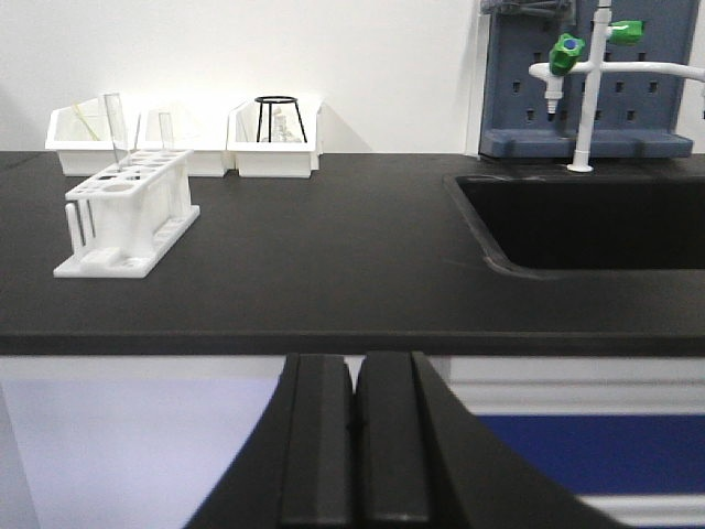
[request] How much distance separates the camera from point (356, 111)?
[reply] Close to 117.8 cm.
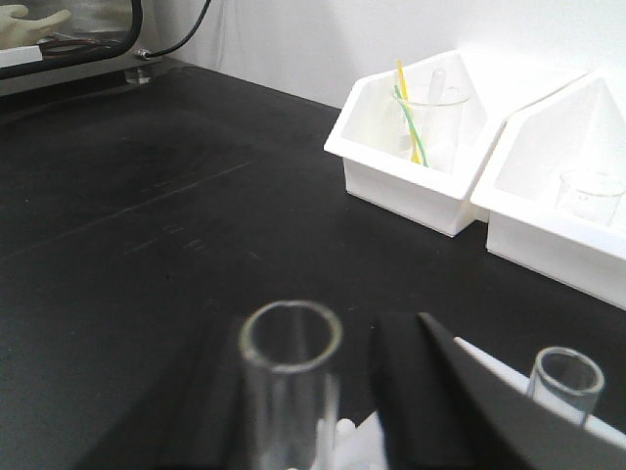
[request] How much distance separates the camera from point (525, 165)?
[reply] Close to 42.6 cm.
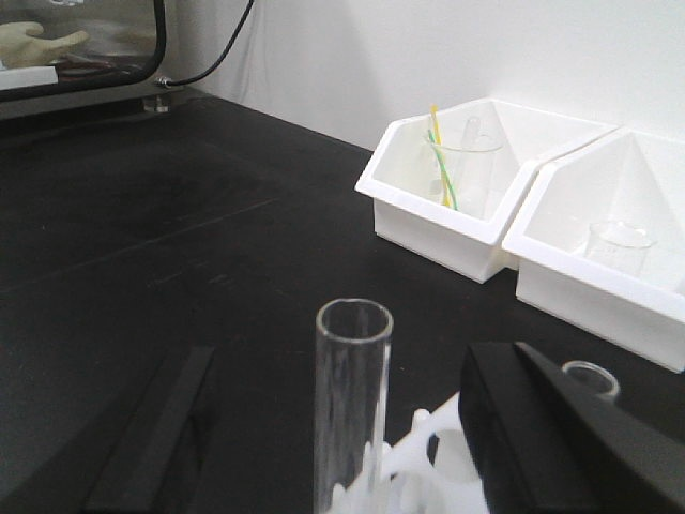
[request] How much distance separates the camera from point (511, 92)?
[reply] Close to 64.1 cm.
